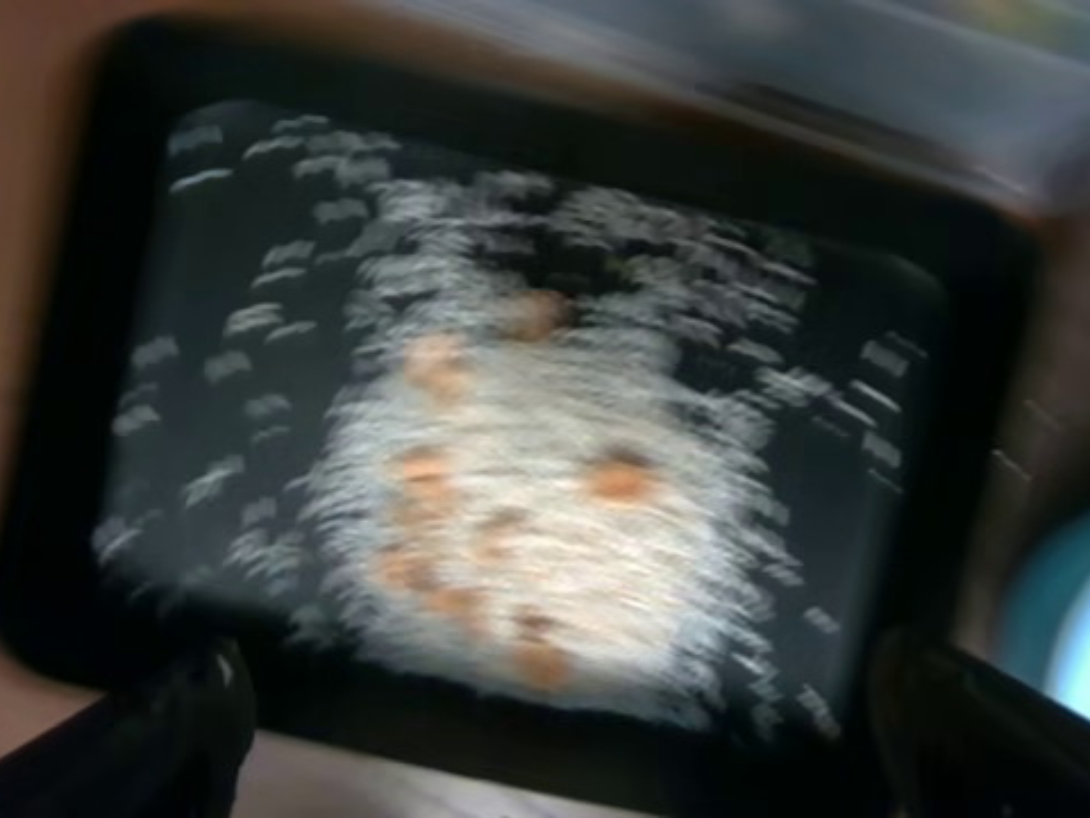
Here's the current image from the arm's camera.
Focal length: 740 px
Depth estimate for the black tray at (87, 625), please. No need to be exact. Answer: Approx. 23 cm.
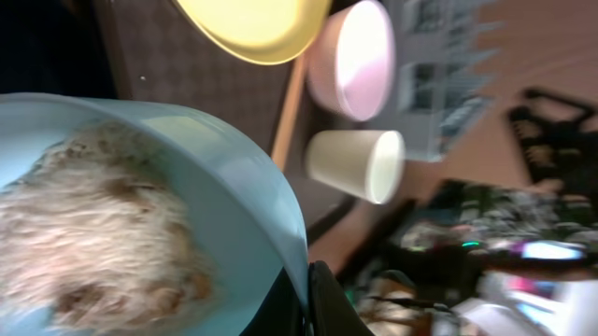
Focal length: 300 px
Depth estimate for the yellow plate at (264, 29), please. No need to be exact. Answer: Approx. 26 cm.
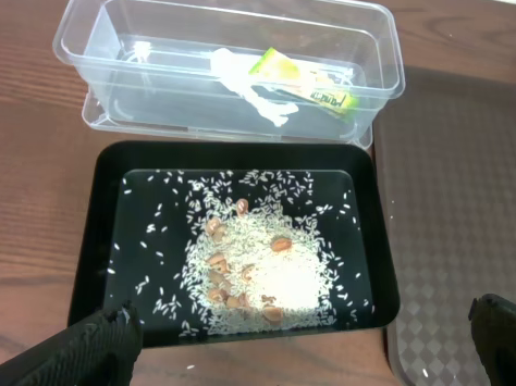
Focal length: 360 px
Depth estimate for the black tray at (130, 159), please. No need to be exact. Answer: Approx. 36 cm.
